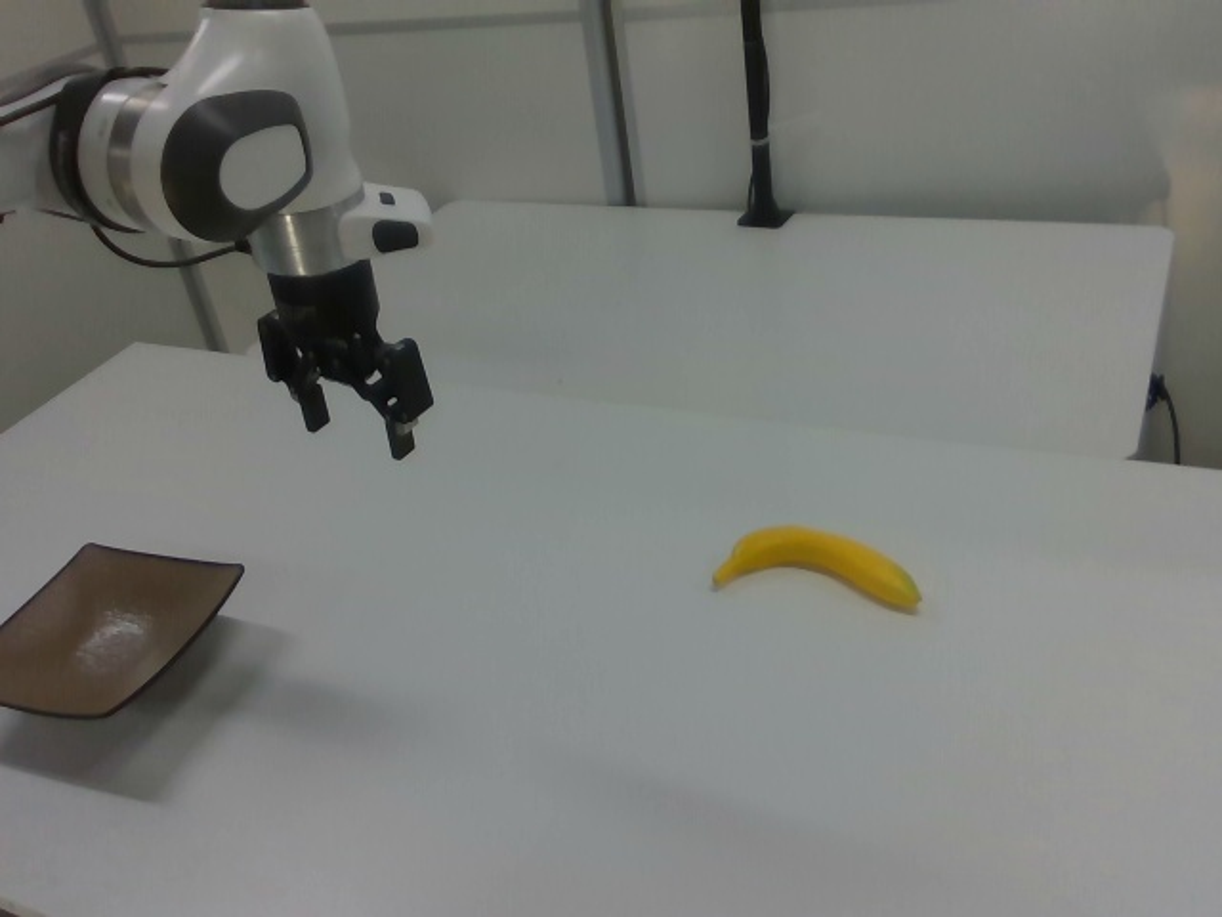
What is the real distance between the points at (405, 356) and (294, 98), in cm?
20.3
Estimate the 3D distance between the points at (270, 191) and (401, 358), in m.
0.175
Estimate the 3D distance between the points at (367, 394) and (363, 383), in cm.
0.9
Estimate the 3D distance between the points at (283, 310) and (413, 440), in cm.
14.4
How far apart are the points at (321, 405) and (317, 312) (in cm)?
14.2
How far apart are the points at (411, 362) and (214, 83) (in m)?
0.247
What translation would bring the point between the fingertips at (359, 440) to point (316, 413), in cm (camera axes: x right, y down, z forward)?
-3.9, -2.2, 1.1
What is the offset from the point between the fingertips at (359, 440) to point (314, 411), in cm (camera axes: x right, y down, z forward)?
-4.0, -2.4, 0.8
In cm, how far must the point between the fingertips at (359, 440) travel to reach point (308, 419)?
4.7
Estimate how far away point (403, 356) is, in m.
0.867
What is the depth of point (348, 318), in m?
0.854
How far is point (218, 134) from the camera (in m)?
0.691
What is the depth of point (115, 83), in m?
0.724
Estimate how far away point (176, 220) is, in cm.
70.5
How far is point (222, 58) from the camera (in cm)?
71.4
